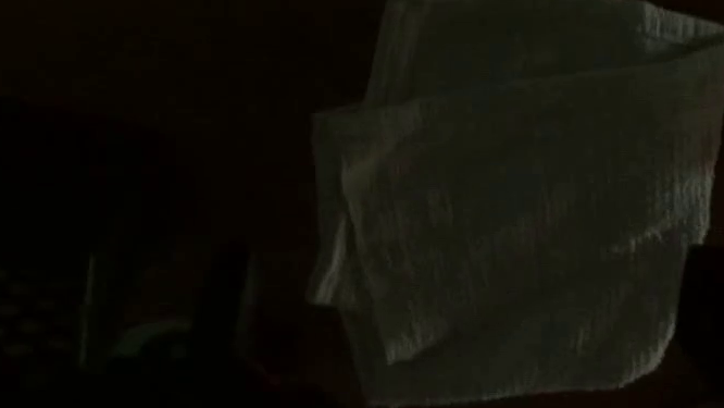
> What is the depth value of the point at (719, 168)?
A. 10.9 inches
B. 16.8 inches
B. 16.8 inches
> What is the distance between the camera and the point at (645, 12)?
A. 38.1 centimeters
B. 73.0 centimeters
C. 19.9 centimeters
A. 38.1 centimeters
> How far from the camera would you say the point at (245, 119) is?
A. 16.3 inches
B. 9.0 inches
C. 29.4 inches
A. 16.3 inches
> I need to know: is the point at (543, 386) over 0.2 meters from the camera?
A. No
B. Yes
B. Yes
